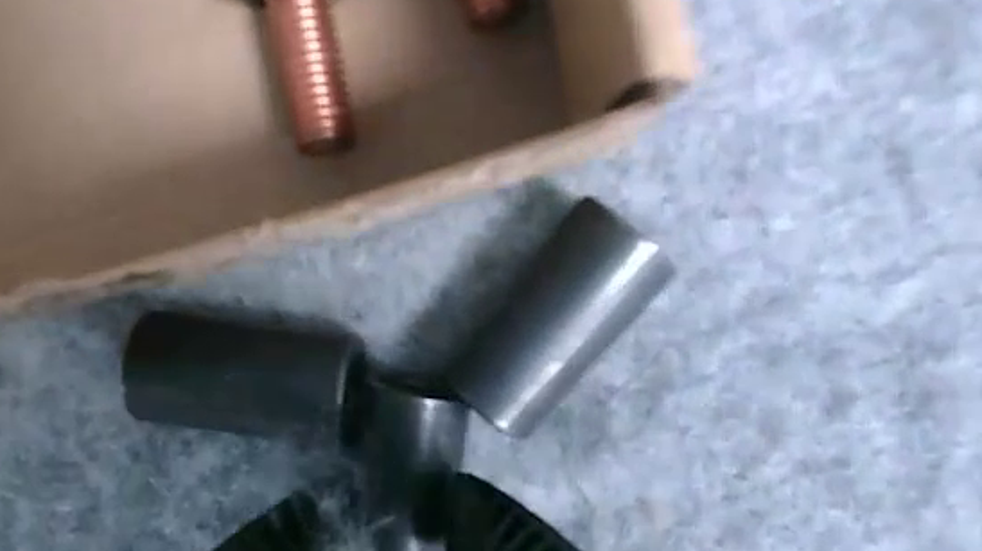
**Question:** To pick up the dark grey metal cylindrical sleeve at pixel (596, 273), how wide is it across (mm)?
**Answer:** 15 millimetres.

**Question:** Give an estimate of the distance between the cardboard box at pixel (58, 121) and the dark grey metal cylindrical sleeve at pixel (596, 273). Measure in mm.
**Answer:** 88 millimetres.

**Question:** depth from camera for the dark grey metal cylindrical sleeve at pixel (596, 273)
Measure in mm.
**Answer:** 111 millimetres.

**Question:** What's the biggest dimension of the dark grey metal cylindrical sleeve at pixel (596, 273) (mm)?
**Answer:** 33 millimetres.

